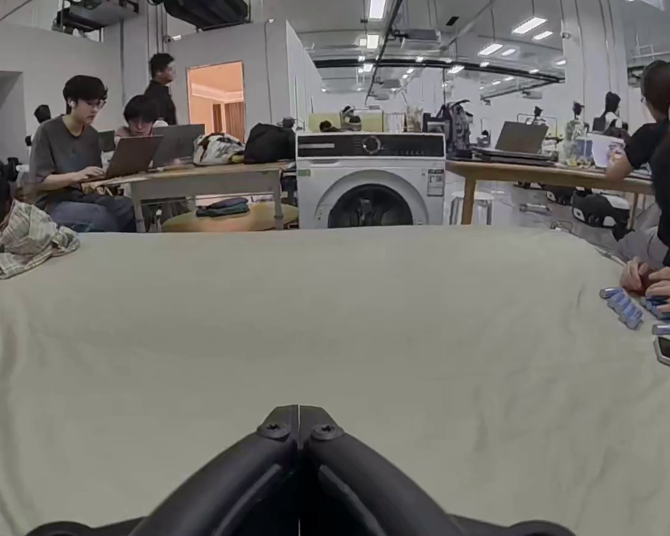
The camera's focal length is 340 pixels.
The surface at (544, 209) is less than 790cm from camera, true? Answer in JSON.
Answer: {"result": true}
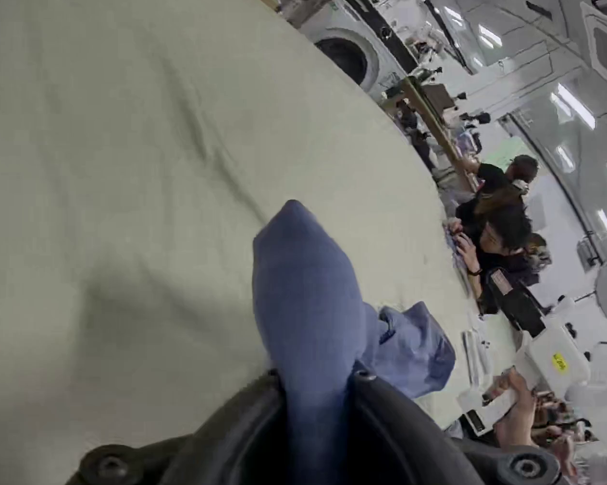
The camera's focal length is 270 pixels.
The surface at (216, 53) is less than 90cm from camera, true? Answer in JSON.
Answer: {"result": true}
